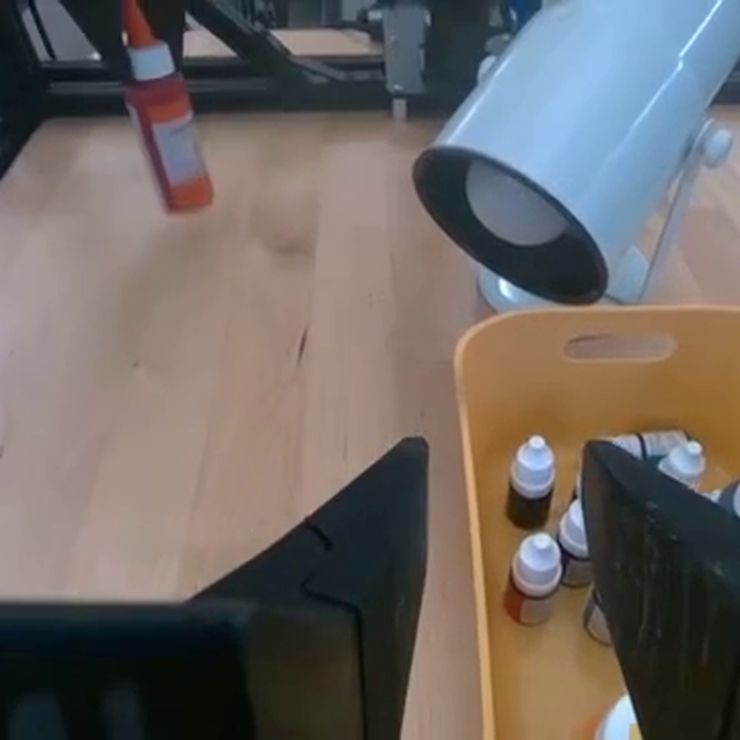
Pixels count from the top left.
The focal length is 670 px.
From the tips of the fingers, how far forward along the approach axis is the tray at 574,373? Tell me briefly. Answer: 16.7 centimetres forward.
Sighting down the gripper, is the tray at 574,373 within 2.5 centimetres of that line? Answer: no
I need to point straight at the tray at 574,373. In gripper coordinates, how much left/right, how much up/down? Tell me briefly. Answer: The gripper should go 4.0 centimetres right and 4.3 centimetres down.
